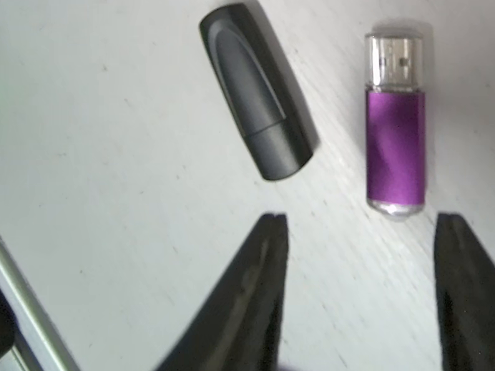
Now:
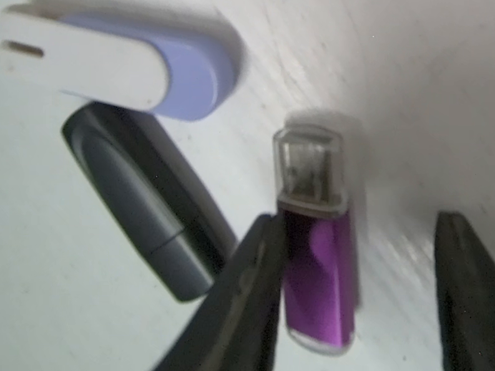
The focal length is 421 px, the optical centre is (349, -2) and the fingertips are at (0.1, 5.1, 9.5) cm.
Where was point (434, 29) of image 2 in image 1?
out of view
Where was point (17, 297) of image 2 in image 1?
[131, 195]
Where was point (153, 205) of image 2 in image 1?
[260, 97]
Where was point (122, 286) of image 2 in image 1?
[223, 179]
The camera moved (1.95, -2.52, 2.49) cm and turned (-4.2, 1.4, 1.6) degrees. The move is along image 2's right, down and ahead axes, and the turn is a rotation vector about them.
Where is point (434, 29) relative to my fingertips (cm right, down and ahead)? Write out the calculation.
Same point in image 1: out of view, so can't triangulate
Depth by eye ≈ 8.5 cm
Right of the camera = (x − centre x) × depth / focal length = (434 − 349) × 8.5 / 421 = 1.7 cm
Down from the camera = (y − centre y) × depth / focal length = (29 − (-2)) × 8.5 / 421 = 0.6 cm
Offset = (right, down, depth) − fingertips = (1.7, 0.6, 8.5) − (0.1, 5.1, 9.5) = (1.6, -4.5, -1.0) cm
Is that point where the fingertips would close? no
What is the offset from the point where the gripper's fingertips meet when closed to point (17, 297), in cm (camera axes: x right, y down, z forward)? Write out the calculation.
Same point in image 1: (131, 195)
Lens distortion: small
Without the rotation = (131, 195) rotated by (4.2, -1.4, -1.6) degrees = (130, 167)
Parallax in y = 167 − 297 = -130 px
Pixels from centre = 167 − (-2) = 169 px
Depth = (focal length × move down − pixels from centre × move ahead) / parallax = (421 × (-2.52) − 169 × 2.49) / (-130) = (-1060.92 − 420.81) / (-130) = -1481.73 / (-130) = 11.4 cm
Right of the camera ≈ -9.0 cm
Down from the camera ≈ 7.6 cm
Offset = (right, down, depth) − fingertips = (-9.0, 7.6, 11.4) − (0.1, 5.1, 9.5) = (-9.1, 2.5, 1.9) cm
Is that point where the fingertips would close? no
